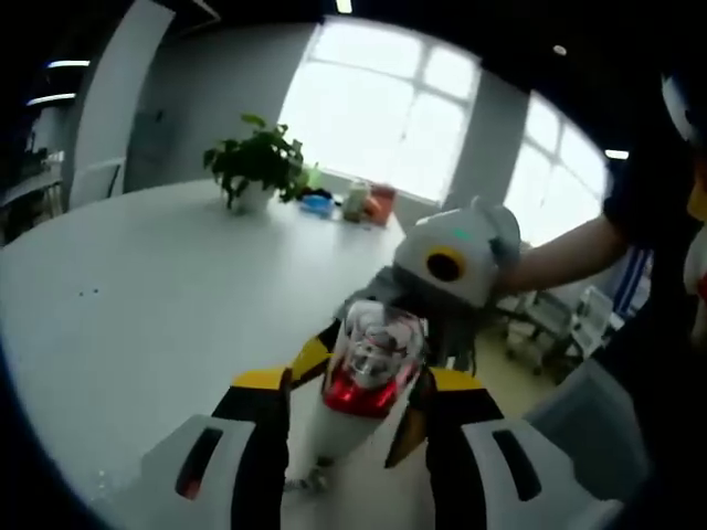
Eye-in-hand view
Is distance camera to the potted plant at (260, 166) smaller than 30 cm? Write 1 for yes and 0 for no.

0

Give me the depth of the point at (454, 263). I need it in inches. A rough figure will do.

6 in.

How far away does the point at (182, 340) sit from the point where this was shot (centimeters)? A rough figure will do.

Somewhere near 22 cm.

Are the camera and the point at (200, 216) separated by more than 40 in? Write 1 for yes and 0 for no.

0

